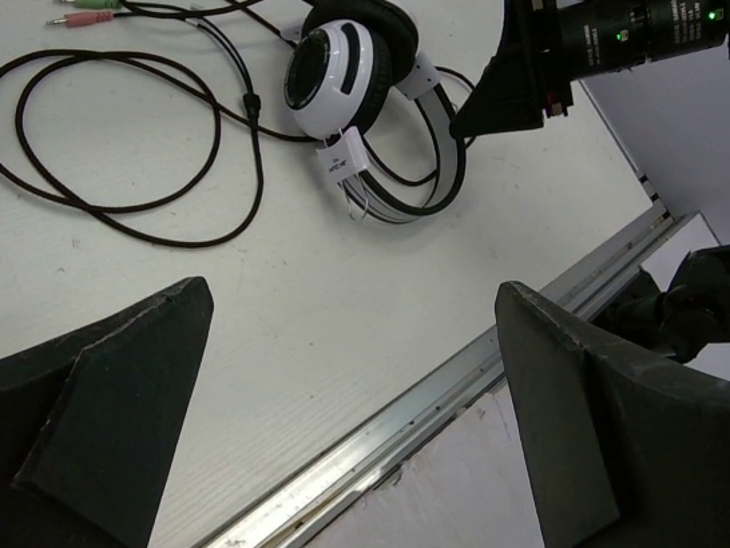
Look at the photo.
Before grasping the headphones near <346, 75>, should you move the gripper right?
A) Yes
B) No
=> B
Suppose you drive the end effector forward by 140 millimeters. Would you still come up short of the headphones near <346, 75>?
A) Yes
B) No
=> A
